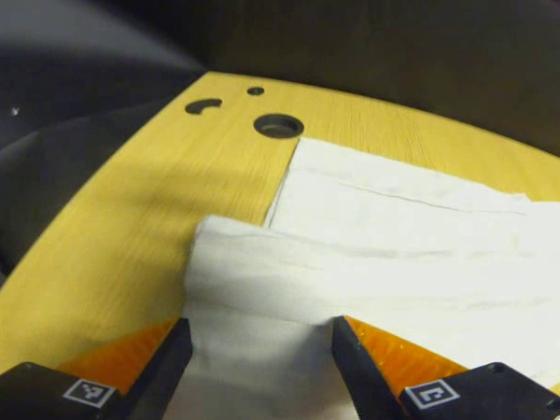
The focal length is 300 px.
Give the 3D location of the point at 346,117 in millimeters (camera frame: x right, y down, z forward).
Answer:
(80, -123, 332)

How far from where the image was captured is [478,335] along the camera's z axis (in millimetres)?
153

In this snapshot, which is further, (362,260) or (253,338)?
(362,260)

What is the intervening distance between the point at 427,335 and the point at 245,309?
0.114 meters

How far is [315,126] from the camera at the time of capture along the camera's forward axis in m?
0.309

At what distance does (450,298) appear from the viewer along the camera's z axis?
173 mm

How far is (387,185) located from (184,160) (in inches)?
7.18

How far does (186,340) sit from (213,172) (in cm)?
15.8

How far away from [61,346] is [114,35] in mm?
399

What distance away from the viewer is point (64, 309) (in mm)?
143

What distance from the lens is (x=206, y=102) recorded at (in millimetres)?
326

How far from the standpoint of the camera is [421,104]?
1.179 ft

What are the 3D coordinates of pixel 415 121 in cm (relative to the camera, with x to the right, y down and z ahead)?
(18.0, -12.8, 34.9)

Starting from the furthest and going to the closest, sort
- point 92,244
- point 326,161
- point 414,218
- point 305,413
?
point 326,161
point 414,218
point 92,244
point 305,413

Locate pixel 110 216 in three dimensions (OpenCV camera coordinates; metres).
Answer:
(-0.127, 0.007, 0.200)

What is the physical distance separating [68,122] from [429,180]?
0.474 m

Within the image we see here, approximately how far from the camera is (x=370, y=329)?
134mm

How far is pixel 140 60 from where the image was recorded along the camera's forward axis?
32.9cm

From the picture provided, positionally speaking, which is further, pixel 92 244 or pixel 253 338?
pixel 92 244

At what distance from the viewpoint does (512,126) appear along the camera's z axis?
34.0 centimetres

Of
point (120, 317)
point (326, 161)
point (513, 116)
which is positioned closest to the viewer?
point (120, 317)

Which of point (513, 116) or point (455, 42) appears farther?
point (513, 116)

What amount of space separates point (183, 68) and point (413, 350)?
1.438ft
